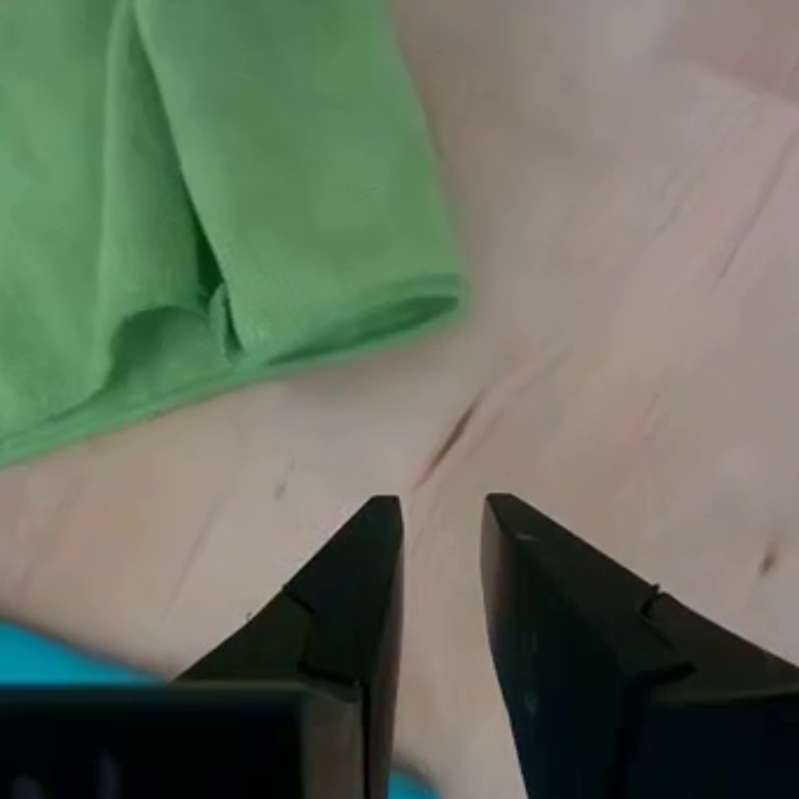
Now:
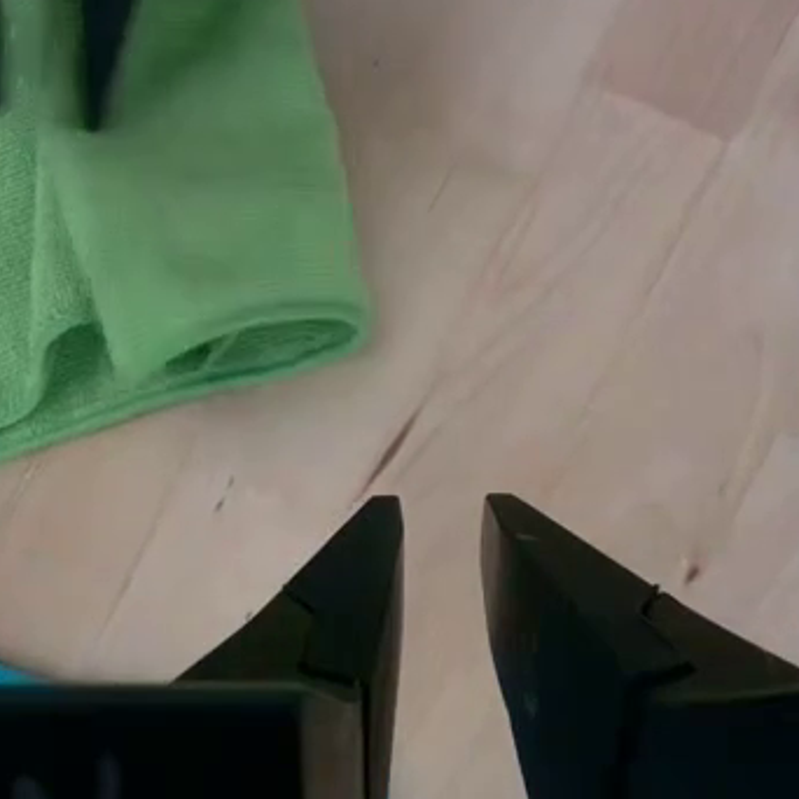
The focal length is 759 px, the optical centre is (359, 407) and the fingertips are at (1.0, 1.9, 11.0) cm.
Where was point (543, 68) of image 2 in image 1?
[617, 38]
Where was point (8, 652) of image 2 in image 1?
[74, 636]
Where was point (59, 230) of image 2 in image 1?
[126, 213]
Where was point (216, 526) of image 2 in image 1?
[276, 511]
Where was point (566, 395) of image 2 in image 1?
[636, 380]
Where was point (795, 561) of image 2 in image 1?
out of view
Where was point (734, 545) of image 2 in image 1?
out of view
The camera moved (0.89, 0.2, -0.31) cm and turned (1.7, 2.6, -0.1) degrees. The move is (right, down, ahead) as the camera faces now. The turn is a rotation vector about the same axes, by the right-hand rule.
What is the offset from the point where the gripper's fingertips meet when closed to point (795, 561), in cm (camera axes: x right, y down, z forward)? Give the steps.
Match in image 1: out of view, so can't triangulate
Depth ≈ 20.6 cm
Right of the camera ≈ 12.0 cm
Down from the camera ≈ 4.2 cm
From the fingertips = (right, down, depth) - fingertips = (12.0, 4.2, 20.6) - (1.0, 1.9, 11.0) = (11.0, 2.3, 9.6) cm
Between the fingers? no
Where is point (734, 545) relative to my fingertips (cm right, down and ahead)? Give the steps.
Match in image 1: out of view, so can't triangulate
Depth ≈ 20.8 cm
Right of the camera = (x - centre x) * depth / focal length = (734 - 359) * 20.8 / 759 = 10.3 cm
Down from the camera = (y - centre y) * depth / focal length = (545 - 407) * 20.8 / 759 = 3.8 cm
From the fingertips = (right, down, depth) - fingertips = (10.3, 3.8, 20.8) - (1.0, 1.9, 11.0) = (9.3, 1.9, 9.8) cm
Between the fingers? no
